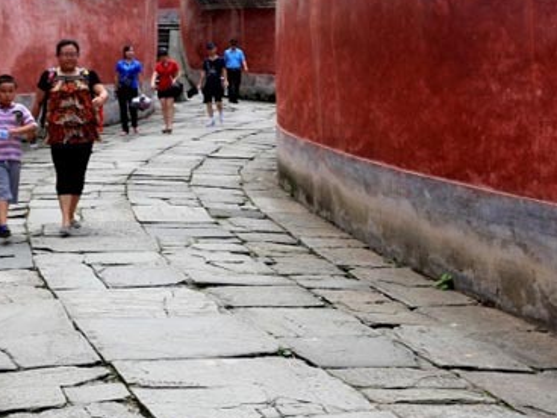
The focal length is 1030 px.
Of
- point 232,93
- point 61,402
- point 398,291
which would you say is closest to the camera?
point 61,402

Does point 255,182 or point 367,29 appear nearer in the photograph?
point 367,29

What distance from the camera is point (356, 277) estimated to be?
23.8 feet

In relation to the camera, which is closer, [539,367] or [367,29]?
[539,367]

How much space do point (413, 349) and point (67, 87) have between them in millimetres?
3674

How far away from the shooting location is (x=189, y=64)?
1075 inches

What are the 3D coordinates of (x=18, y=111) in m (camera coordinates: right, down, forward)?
(-2.02, -0.76, 7.85)

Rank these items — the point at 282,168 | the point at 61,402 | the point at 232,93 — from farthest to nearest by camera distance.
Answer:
the point at 232,93 > the point at 282,168 > the point at 61,402

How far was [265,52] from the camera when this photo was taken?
81.6 feet

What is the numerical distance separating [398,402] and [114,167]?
8274 millimetres

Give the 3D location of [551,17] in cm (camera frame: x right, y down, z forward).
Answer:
(147, -105, 582)

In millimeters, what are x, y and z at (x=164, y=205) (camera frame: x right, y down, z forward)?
(-1086, -34, 9797)

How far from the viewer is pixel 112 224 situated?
8632 mm

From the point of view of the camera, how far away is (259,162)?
526 inches

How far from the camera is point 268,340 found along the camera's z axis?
5489 mm

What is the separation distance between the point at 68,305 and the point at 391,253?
111 inches

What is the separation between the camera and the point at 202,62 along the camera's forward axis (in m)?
26.4

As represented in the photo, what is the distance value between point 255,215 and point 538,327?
3929 mm

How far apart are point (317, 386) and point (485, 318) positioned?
5.83 ft

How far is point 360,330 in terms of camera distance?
5865mm

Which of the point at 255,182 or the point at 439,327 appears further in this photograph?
the point at 255,182

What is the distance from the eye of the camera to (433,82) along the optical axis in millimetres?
7187

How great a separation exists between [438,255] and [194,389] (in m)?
2.94
